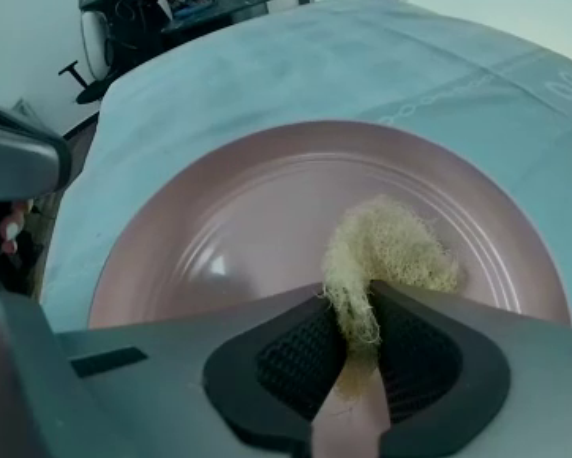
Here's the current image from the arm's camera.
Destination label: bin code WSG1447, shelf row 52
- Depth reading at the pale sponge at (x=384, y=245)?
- ~12.0 cm
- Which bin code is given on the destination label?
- WSG1447
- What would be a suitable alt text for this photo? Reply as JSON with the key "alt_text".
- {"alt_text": "A gripper with black textured fingers holding a pale, fibrous clump over a round pink plate on a light blue cloth"}
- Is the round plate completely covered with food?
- No, it isn't.
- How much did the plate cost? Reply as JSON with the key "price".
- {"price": "can't tell from the photo"}
